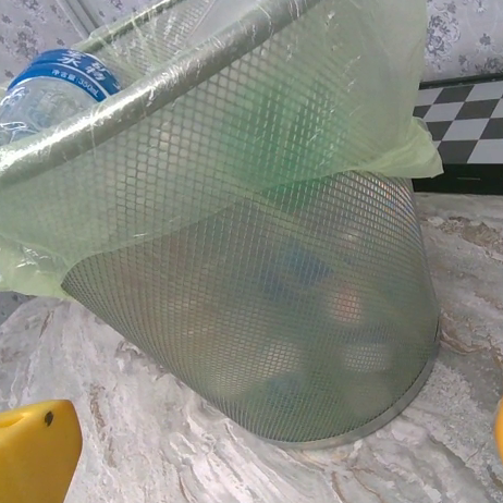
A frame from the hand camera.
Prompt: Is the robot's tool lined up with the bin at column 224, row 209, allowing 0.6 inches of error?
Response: no

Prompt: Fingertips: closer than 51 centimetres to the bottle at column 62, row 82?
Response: yes

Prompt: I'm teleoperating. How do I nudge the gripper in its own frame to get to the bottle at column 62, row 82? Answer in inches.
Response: left by 4.8 inches, up by 2.4 inches and forward by 7.2 inches

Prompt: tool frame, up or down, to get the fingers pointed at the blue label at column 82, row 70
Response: up

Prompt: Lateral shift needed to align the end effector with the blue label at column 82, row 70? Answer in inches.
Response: left by 4.7 inches

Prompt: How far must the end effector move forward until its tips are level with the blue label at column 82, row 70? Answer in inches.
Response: 8.0 inches

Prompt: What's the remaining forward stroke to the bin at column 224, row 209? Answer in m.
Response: 0.080 metres

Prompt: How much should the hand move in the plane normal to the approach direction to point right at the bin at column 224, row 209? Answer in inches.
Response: left by 0.9 inches and up by 0.8 inches

